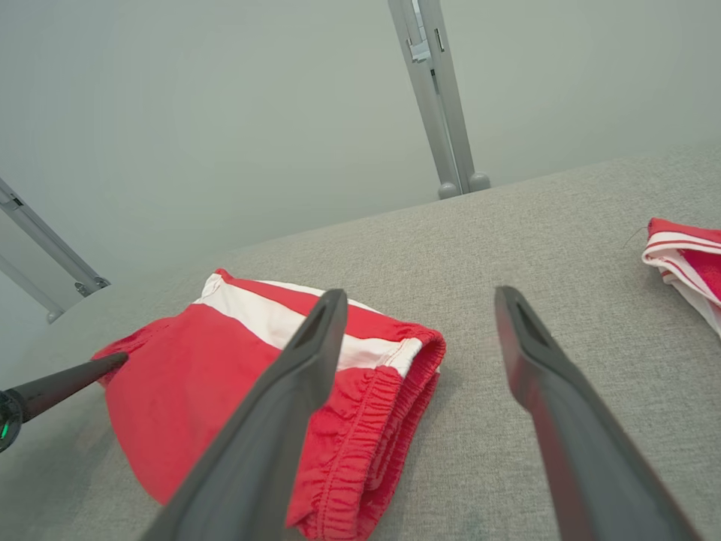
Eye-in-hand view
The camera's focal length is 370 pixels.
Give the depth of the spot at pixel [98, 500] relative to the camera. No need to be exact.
0.28 meters
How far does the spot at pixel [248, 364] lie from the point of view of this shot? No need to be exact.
0.29 meters
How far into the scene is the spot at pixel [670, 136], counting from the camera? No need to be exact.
0.60 meters
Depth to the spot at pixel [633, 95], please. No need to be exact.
0.58 meters
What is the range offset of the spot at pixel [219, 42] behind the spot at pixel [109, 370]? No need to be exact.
0.32 meters
